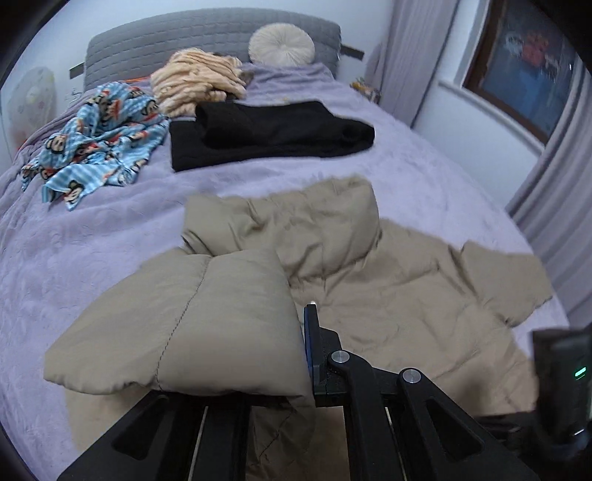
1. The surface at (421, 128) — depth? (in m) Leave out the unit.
1.225
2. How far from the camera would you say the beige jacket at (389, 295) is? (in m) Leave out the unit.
0.251
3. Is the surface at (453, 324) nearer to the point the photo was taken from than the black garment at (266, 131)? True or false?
true
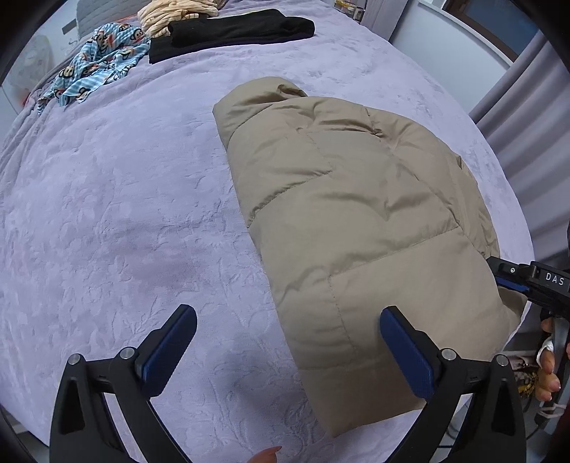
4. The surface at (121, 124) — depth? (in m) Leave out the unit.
0.286
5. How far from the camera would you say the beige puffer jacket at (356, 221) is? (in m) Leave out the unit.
0.138
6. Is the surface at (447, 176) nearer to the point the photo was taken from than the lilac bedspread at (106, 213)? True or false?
true
